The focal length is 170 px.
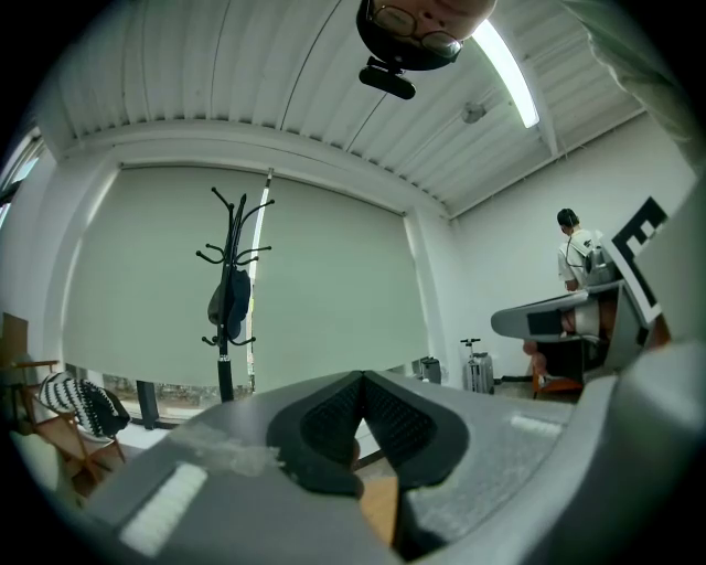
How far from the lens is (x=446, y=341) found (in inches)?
63.24

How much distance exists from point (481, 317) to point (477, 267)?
73.5 centimetres

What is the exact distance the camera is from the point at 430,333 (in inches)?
68.21

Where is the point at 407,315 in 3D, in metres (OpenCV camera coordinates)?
(0.528, 0.312, 1.688)

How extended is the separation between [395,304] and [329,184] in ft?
4.739

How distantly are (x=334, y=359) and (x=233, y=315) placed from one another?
0.857 metres

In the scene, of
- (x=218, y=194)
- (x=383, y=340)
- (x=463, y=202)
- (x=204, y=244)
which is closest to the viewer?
(x=218, y=194)

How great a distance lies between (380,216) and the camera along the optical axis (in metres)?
1.925

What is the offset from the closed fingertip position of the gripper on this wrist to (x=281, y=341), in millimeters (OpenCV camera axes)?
(-521, 330, 933)

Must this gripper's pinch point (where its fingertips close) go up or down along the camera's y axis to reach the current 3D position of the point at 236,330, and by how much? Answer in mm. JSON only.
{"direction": "down", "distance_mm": 121}

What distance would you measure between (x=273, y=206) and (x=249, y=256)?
1.673 ft

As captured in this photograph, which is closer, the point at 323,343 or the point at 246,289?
the point at 246,289

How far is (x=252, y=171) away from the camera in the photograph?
1236mm

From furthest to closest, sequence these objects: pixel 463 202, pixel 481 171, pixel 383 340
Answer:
pixel 463 202 > pixel 481 171 > pixel 383 340

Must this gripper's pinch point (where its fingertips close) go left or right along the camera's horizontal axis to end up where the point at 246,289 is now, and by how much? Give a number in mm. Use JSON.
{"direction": "left", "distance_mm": 439}

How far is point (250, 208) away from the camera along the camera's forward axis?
117.0 centimetres

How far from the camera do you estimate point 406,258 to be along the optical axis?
1.942m

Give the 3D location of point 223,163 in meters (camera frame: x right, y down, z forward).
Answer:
(-1.235, -1.124, 1.077)

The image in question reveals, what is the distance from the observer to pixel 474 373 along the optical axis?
1.494 meters

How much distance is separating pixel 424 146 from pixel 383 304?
181.5 centimetres

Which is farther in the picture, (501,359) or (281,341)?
(501,359)

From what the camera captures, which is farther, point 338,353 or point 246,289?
point 338,353

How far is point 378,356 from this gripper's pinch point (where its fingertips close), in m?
1.404

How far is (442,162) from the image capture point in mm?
1668

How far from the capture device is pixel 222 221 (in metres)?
1.026

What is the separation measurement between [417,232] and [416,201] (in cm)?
47.3

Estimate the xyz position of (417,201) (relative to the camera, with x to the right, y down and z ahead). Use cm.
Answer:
(82.4, -115.2, 206.1)
